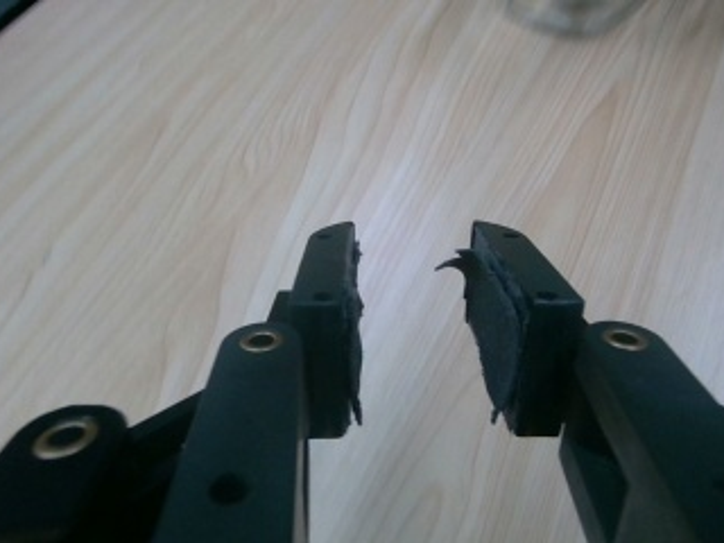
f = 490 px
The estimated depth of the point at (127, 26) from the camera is 38 centimeters.
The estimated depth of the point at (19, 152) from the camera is 32 centimeters.
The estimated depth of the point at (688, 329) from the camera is 17 centimeters.
